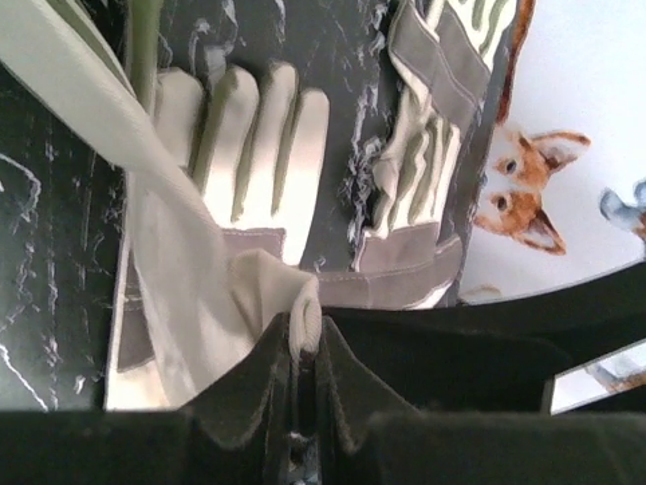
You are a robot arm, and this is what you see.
Give the depth of the point at [67, 330] relative to the camera.

Approximately 9.8 inches

Give the depth of the point at [377, 47] relative to the camera.

Approximately 15.4 inches

Give the depth of the point at [365, 185] relative to the camera.

Approximately 16.9 inches

Give the depth of the point at [497, 206] relative to the camera.

Approximately 27.4 inches

Give the depth of the point at [617, 142] relative to the camera.

Approximately 23.8 inches

Give the depth of the point at [318, 6] relative to the camera.

Approximately 12.9 inches

Report the point-to-point distance between the point at [377, 47] and the point at [497, 206].

Approximately 14.7 inches

Please tell me the depth of the point at [241, 426] as seen from the camera.

Approximately 2.8 inches

